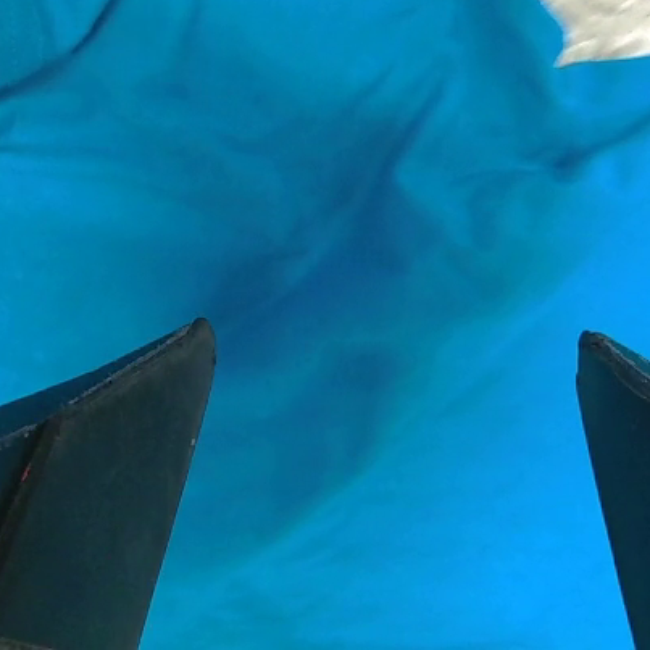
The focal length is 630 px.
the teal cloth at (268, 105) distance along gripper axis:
8.0 centimeters
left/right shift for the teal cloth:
left 4.1 centimeters
